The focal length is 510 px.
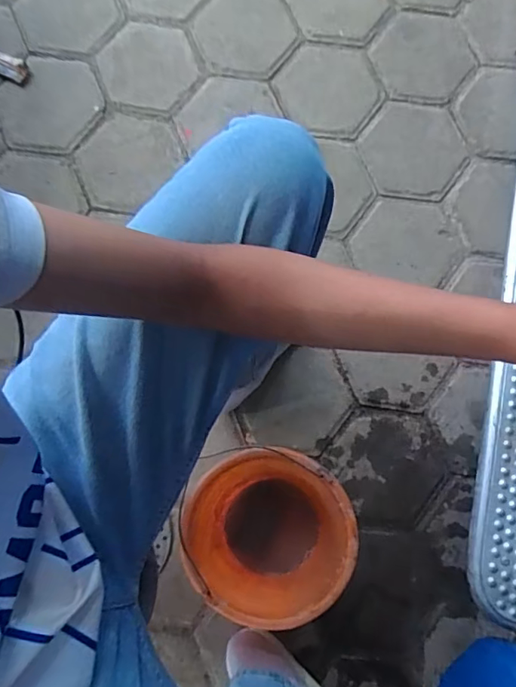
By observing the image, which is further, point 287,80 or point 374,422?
point 287,80

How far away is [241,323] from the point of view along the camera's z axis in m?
0.39

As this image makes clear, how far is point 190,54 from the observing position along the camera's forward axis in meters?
1.11

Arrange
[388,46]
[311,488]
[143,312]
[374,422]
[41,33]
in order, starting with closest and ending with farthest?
[143,312], [311,488], [374,422], [388,46], [41,33]

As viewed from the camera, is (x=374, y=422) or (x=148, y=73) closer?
(x=374, y=422)

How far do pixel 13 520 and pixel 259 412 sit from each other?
1.736 feet

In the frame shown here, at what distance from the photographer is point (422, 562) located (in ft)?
2.67

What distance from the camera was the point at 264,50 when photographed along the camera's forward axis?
1.07m

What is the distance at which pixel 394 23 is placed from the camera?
1.06 meters

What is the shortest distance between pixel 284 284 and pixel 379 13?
0.98 metres

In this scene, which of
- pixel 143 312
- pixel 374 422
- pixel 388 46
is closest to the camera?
pixel 143 312

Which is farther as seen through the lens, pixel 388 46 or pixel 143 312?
pixel 388 46

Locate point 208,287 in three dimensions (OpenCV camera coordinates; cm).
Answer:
(-3.4, -3.9, 38.1)

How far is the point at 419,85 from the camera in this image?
102.5cm

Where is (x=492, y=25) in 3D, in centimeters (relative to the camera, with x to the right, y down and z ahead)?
(48.8, -65.1, 107.2)

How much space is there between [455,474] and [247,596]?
0.40 metres

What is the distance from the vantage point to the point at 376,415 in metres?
0.88

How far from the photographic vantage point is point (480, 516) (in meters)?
0.59

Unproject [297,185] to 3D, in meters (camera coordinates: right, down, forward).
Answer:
(0.034, -0.127, 0.429)

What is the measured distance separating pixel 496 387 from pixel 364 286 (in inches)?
15.55

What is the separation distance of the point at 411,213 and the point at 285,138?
1.977 feet

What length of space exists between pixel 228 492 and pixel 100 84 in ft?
2.78

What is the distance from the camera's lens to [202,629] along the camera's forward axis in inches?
32.23
